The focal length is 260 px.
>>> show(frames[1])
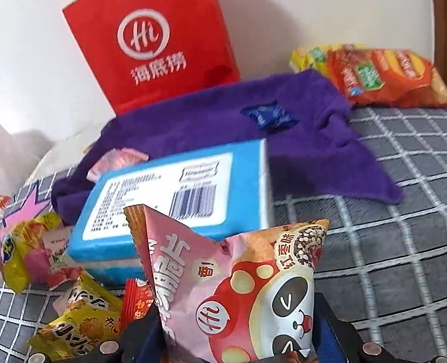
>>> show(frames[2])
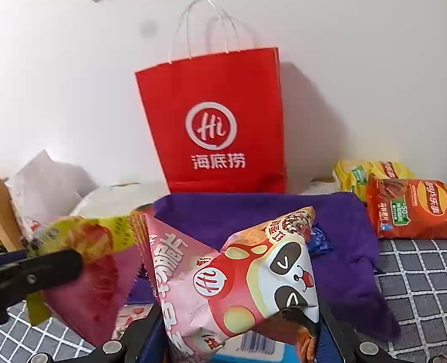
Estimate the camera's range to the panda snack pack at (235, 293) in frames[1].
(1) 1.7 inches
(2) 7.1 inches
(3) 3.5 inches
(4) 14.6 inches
3
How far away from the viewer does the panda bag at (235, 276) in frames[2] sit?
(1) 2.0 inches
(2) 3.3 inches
2
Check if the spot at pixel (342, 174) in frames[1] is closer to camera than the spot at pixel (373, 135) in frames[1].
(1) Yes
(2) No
1
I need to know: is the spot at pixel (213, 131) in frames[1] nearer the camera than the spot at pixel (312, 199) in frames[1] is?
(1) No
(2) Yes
1
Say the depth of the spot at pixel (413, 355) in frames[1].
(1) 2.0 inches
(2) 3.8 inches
2
